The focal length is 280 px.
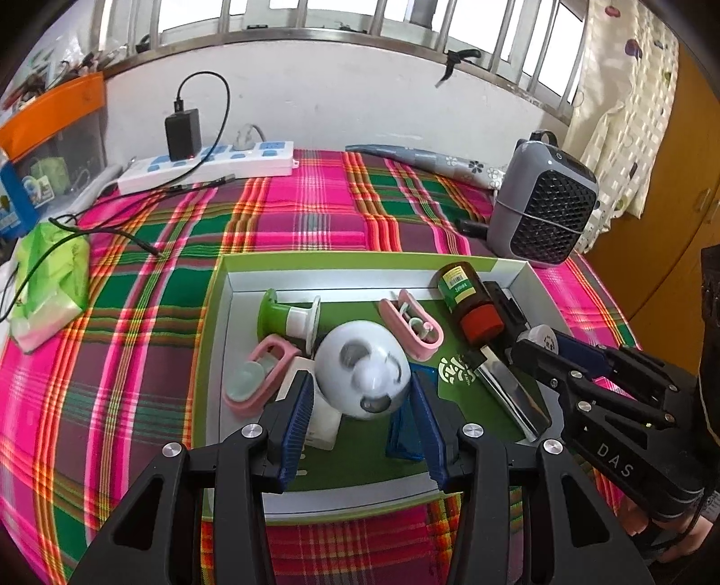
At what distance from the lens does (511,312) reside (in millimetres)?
179

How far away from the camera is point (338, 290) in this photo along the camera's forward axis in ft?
0.638

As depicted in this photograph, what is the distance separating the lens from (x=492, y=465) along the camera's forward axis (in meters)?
0.060

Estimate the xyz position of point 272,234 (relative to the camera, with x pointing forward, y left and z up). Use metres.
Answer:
(0.227, 0.075, 0.062)

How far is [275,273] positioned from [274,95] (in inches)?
16.73

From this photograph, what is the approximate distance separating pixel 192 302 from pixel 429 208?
0.880 ft

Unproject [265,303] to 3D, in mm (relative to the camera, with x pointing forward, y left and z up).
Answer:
(142, 50, 1)

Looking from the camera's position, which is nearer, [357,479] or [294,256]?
[357,479]

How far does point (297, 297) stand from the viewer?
18.6 centimetres

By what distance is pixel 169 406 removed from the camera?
12.4 cm

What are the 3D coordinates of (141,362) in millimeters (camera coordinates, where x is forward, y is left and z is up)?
(135, 140, -36)

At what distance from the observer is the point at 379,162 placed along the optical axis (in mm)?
384

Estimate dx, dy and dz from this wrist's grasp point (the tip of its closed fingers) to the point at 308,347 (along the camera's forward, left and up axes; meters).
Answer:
(0.013, 0.026, 0.013)

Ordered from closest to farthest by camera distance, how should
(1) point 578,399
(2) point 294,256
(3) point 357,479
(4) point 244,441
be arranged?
(4) point 244,441
(1) point 578,399
(3) point 357,479
(2) point 294,256

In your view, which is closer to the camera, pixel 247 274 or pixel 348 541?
pixel 348 541

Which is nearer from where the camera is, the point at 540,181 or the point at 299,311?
the point at 299,311

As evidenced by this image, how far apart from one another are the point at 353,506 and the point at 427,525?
0.041 meters

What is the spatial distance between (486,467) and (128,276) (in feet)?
0.869

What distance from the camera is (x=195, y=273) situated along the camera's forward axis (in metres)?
0.186

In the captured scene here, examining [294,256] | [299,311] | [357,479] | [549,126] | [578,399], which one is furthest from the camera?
[549,126]

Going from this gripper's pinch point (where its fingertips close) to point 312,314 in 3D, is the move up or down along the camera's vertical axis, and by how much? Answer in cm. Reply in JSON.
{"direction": "up", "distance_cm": 3.1}

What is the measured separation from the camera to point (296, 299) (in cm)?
18.5

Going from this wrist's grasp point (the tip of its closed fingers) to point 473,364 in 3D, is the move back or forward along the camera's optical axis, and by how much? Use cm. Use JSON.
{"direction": "forward", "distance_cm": 3.5}

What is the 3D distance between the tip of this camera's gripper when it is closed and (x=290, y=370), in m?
0.034

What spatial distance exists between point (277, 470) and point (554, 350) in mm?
170

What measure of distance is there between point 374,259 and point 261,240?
10.4cm

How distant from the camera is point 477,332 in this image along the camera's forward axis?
6.60 inches
